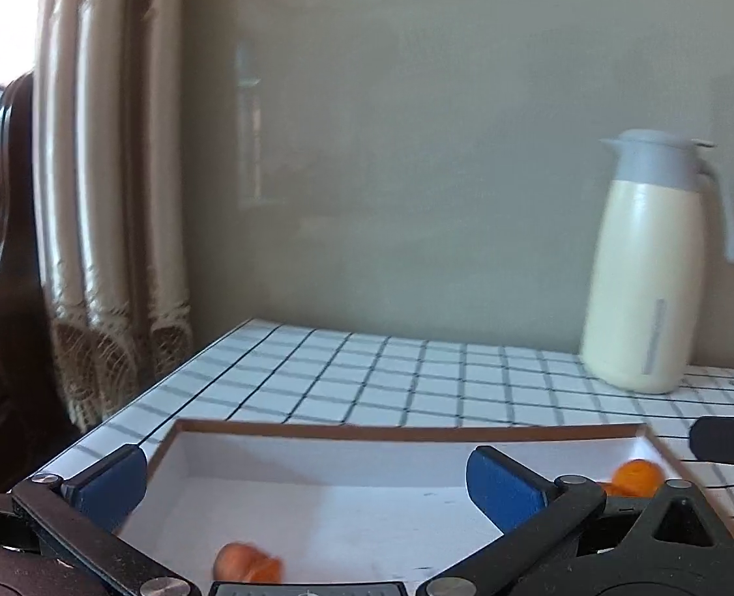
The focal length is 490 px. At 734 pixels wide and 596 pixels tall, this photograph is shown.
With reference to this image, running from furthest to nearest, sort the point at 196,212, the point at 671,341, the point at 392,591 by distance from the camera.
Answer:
the point at 196,212 → the point at 671,341 → the point at 392,591

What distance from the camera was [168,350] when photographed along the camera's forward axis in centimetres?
61.6

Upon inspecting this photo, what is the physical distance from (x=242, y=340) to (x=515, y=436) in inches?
14.44

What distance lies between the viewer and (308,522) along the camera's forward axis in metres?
0.268

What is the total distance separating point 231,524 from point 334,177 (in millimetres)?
455

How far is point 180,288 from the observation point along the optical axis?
61.9cm

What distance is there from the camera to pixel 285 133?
607mm

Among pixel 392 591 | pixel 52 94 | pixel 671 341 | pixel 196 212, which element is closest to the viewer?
pixel 392 591

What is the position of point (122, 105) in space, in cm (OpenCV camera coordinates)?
(-29.8, -24.9, 52.4)

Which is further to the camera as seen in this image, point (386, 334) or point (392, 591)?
point (386, 334)

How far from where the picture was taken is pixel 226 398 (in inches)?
16.76

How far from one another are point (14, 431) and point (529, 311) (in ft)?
2.432

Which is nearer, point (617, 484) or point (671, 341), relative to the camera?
point (617, 484)

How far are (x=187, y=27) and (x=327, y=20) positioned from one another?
211mm

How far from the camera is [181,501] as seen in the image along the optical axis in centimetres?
26.8

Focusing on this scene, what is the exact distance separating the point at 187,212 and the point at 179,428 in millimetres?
444

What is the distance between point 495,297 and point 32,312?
0.631m

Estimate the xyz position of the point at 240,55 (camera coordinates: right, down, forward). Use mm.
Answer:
(-163, -337, 594)

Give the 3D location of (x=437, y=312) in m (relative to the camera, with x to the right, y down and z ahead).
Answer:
(0.090, 0.018, 0.617)

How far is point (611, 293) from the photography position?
1.533 feet

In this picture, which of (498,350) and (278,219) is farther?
(278,219)

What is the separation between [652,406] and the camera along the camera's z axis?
43.2cm

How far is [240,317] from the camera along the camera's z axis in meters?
0.677
